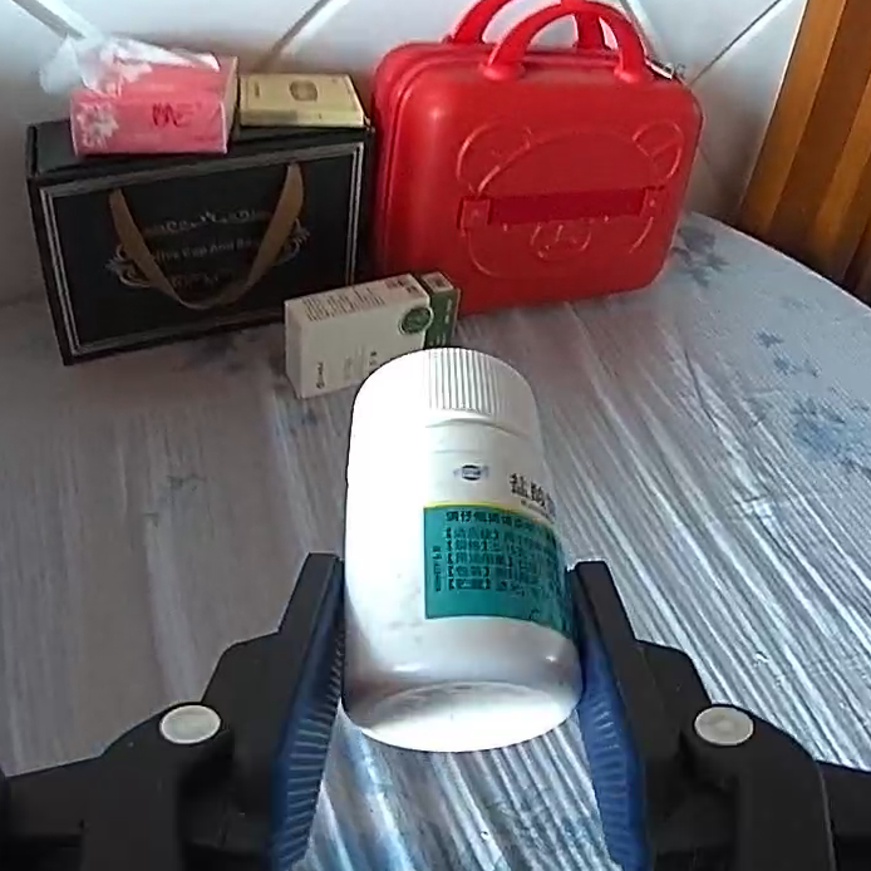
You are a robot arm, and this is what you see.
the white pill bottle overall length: 66 millimeters
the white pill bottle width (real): 31 millimeters
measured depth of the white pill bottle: 93 millimeters
